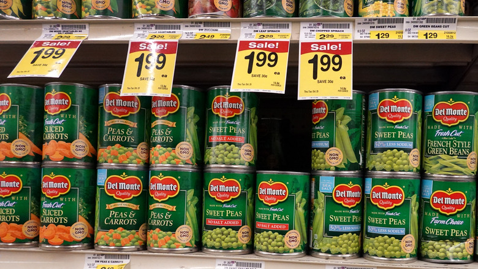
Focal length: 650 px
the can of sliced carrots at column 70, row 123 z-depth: 34.9 inches
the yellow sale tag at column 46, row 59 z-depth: 34.0 inches
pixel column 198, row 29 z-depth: 34.0 inches
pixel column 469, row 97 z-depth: 33.4 inches
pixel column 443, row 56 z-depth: 38.0 inches
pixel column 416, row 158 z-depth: 33.6 inches
